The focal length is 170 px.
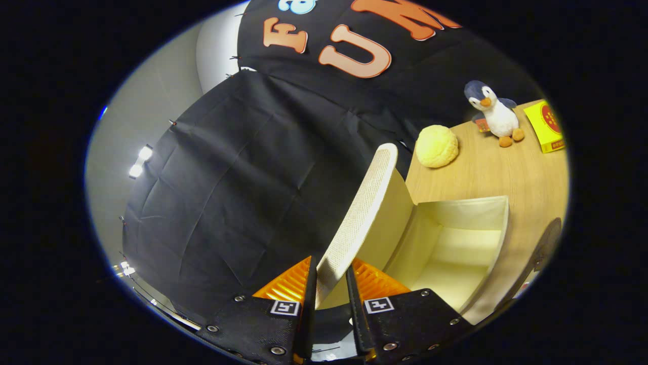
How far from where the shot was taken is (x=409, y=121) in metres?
0.785

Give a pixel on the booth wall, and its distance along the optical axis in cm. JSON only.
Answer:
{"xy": [243, 177], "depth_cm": 72.7}

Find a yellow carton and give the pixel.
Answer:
(545, 126)

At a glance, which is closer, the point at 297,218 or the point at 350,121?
the point at 297,218

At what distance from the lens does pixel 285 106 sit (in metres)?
0.839

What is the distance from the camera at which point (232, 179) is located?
70.7 centimetres

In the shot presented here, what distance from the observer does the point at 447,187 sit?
438 mm

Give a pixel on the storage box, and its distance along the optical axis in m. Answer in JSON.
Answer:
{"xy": [455, 249], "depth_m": 0.277}

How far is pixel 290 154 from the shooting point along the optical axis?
0.827 m

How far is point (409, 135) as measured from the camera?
0.864 metres

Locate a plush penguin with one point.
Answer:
[493, 114]

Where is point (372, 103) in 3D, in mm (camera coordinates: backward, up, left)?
(-793, 549, -246)

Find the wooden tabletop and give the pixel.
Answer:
[507,167]

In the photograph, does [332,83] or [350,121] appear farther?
[350,121]

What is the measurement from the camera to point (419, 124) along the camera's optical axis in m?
0.764

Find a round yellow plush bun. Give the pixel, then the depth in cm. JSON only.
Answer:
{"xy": [436, 146], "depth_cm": 42.9}

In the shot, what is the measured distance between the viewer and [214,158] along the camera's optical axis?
27.07 inches

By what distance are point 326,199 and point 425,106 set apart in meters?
0.746

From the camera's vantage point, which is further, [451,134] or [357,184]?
[357,184]

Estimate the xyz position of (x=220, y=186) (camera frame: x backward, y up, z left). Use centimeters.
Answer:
(-68.0, 1.7, 51.8)

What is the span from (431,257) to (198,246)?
0.952 meters

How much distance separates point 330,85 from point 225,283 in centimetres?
135.5

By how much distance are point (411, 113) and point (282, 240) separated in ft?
3.248
